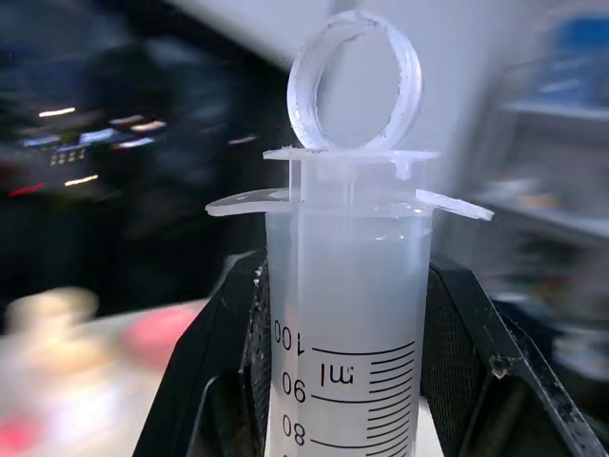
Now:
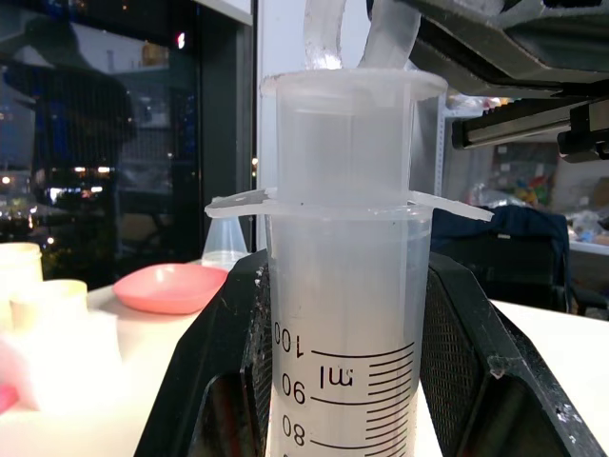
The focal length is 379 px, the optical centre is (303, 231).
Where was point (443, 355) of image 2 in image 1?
on the gripper
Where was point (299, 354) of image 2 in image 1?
moved
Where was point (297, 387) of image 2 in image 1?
moved
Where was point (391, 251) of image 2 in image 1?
moved
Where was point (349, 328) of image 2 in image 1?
moved
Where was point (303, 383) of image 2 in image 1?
moved
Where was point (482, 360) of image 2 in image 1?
on the gripper
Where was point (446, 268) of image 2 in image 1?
on the gripper
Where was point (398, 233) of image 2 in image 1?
moved
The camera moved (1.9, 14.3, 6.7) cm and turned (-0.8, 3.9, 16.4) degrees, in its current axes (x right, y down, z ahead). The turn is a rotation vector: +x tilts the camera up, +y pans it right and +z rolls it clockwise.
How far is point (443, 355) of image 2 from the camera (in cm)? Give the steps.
In image 1: it moves with the camera, so can't triangulate
Estimated depth ~ 7.4 cm
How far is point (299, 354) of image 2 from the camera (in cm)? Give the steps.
In image 1: it moved, so can't triangulate
Estimated depth ~ 7.7 cm
